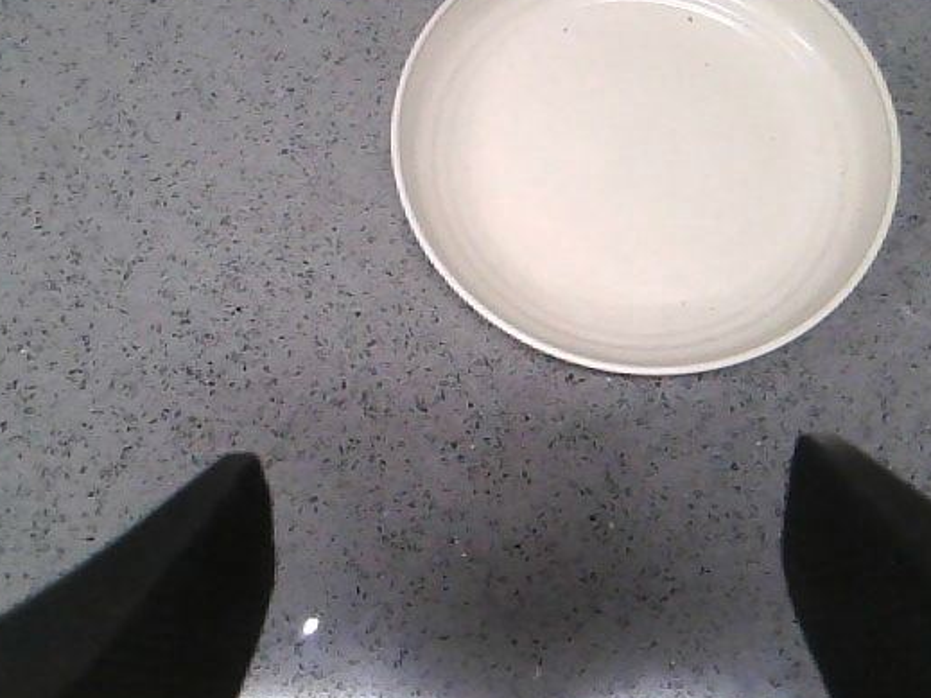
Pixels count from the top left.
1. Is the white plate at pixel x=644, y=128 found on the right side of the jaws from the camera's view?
yep
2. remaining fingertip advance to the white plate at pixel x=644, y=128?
around 263 mm
